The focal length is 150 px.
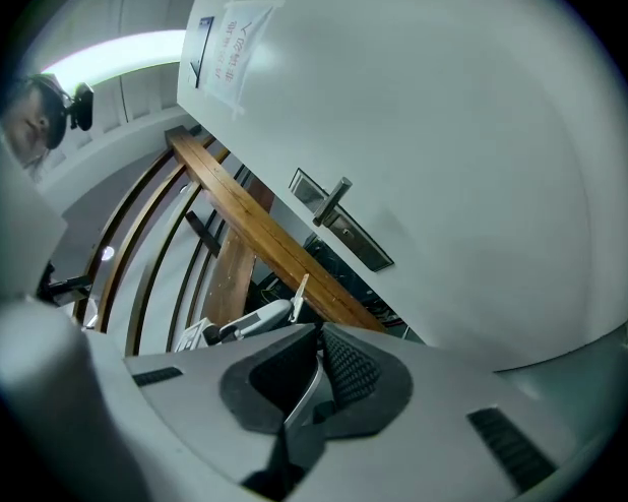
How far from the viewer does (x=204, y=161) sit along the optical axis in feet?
2.461

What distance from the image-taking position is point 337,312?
2.430 feet

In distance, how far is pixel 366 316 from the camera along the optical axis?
2.621 feet

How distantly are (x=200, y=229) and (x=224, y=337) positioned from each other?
229.5 centimetres

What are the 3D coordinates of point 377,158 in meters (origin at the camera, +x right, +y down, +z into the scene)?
(0.119, -0.176, 0.251)

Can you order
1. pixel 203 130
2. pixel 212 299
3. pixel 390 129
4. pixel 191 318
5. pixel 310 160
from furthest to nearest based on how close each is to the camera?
pixel 191 318
pixel 203 130
pixel 212 299
pixel 310 160
pixel 390 129

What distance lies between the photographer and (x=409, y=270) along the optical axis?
1.173 ft

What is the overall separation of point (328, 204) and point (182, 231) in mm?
2475

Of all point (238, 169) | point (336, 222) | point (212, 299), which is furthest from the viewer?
point (238, 169)

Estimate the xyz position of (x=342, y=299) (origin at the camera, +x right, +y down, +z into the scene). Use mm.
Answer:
(152, 256, 783)

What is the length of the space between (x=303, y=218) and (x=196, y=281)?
2014 millimetres

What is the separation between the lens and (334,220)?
15.30 inches

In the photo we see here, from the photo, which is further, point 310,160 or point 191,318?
point 191,318

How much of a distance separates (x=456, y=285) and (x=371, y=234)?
0.835 feet

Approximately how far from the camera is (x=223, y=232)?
2134mm

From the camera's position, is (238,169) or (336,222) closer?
(336,222)

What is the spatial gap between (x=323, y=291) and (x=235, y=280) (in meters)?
0.462

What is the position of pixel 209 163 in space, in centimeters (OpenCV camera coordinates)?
(-63.4, -53.2, 75.9)

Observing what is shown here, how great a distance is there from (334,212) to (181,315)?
2200 mm

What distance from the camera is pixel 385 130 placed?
0.695 feet

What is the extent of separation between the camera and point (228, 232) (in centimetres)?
83.1

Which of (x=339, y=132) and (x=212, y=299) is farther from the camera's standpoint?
(x=212, y=299)

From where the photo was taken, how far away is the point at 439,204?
23.0cm
